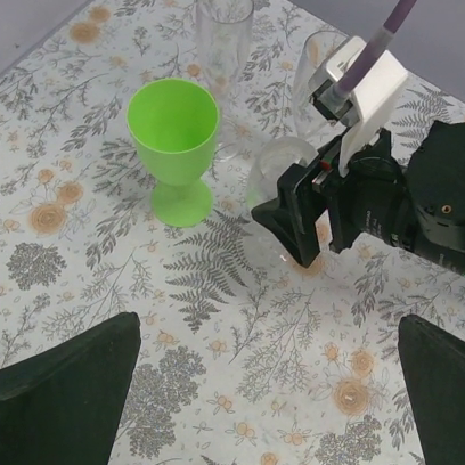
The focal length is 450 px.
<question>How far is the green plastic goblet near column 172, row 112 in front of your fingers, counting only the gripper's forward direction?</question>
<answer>about 323mm</answer>
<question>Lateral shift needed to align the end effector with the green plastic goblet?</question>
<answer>left by 101mm</answer>
